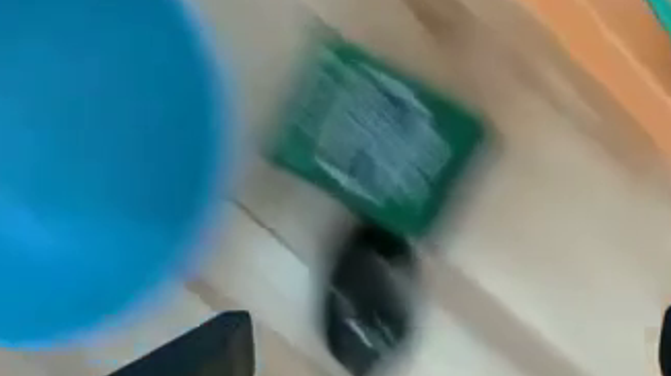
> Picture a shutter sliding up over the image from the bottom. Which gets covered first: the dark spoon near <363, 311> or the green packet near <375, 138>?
The dark spoon.
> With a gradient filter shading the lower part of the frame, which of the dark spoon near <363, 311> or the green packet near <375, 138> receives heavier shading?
The dark spoon.
